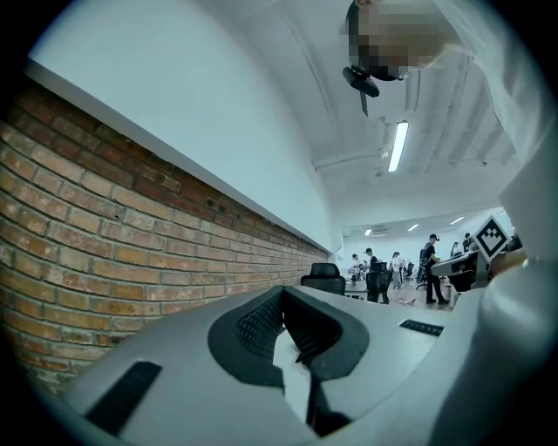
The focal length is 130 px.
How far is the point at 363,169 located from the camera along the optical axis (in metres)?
2.43

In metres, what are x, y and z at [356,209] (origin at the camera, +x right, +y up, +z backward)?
(1.990, 0.345, -3.162)

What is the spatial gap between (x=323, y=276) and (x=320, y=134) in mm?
2104

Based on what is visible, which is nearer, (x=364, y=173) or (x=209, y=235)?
(x=209, y=235)

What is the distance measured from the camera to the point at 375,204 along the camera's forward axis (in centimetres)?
291.3

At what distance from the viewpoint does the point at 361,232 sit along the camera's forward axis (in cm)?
450.2

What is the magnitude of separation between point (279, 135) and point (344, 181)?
2.55 meters

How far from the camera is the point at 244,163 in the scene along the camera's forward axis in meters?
0.62

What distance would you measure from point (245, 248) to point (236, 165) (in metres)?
0.46

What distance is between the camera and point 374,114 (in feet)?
3.56

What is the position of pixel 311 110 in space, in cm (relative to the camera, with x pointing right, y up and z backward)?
(43.7, 156.1, -147.0)

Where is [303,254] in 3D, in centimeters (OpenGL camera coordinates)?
(29.7, -40.3, -160.5)

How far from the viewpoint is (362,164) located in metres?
2.30

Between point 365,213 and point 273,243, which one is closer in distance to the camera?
point 273,243

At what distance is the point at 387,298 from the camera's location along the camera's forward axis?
63.87 inches

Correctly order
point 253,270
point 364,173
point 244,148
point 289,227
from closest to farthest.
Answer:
point 244,148 < point 253,270 < point 289,227 < point 364,173

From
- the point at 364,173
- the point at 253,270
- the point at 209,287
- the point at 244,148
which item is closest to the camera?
the point at 209,287

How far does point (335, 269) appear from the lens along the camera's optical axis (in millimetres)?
1351

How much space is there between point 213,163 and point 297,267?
1.28 m

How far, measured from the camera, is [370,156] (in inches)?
68.71

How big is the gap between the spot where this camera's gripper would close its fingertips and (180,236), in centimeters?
51.4

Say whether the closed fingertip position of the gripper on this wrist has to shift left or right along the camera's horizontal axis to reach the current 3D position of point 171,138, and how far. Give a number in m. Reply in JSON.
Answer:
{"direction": "left", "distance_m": 0.355}

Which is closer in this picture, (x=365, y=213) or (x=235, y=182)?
(x=235, y=182)

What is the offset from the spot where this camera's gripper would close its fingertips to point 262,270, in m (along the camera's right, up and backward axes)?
(-0.126, -0.277, -0.762)

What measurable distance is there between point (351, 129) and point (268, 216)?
2.18 m

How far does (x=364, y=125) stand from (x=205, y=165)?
2.48m

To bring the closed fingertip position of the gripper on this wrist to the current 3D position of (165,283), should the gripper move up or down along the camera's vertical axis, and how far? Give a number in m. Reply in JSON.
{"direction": "down", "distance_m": 0.165}
